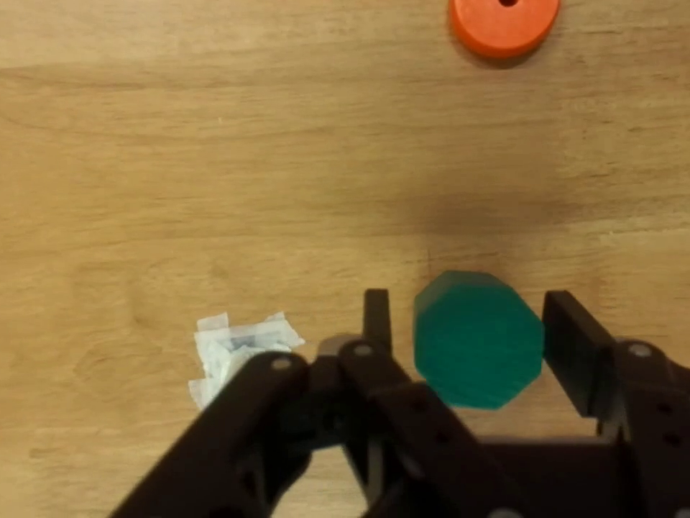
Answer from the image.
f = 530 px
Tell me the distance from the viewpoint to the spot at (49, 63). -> 20.7 cm
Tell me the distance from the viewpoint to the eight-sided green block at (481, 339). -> 15.0 cm
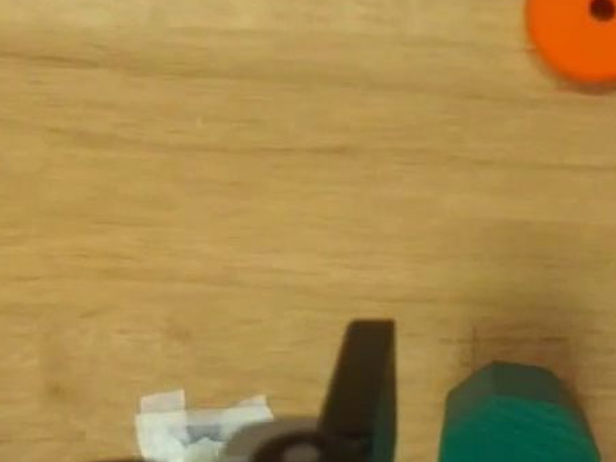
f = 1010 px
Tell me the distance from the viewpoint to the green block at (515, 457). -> 22.5 cm
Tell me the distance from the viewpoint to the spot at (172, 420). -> 29.0 cm
